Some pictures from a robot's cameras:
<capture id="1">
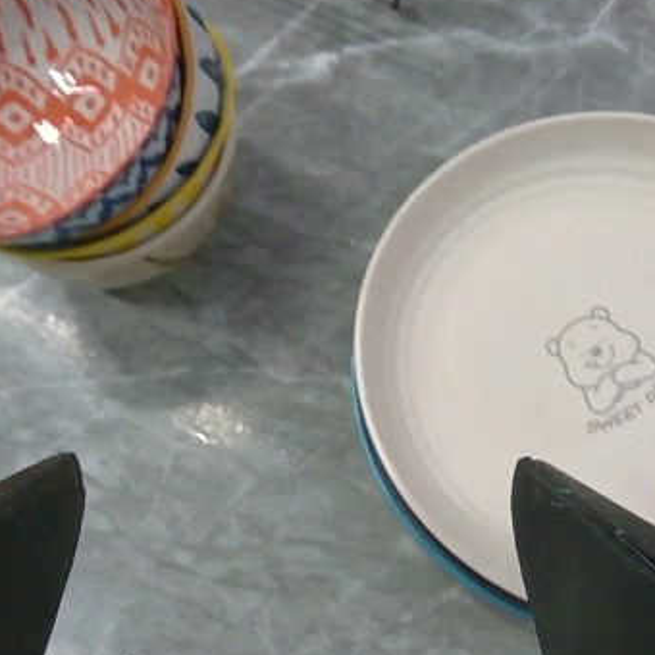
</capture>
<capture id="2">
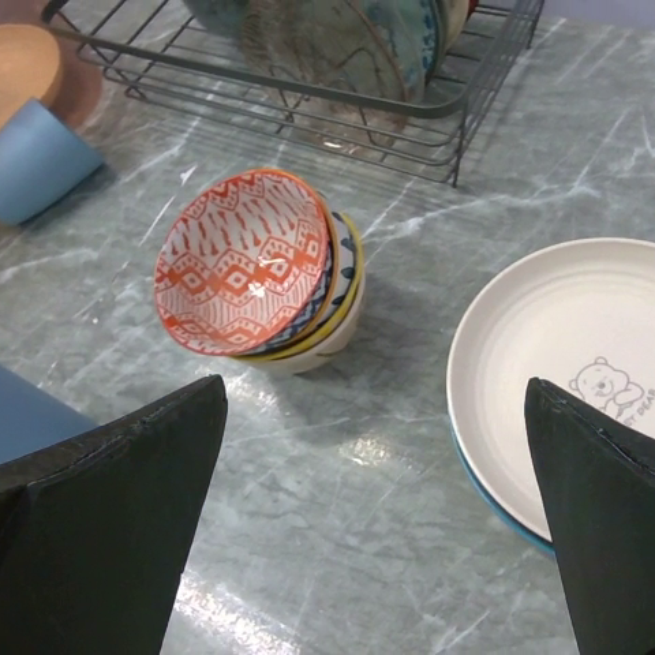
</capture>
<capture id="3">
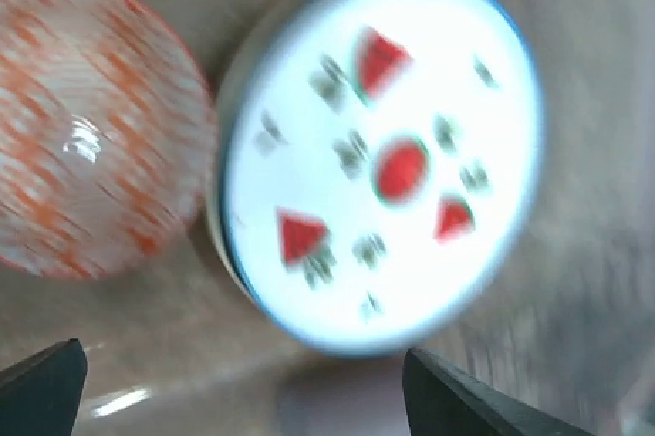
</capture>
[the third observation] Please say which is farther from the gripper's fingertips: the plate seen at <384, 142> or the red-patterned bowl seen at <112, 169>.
the plate
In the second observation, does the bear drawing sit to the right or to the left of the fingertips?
right
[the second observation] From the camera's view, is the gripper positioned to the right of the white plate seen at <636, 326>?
no
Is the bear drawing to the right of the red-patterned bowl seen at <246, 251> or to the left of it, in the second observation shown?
right
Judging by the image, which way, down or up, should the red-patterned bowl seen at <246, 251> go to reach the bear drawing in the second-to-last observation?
down
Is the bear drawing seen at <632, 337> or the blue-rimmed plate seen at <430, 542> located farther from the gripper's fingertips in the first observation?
the bear drawing
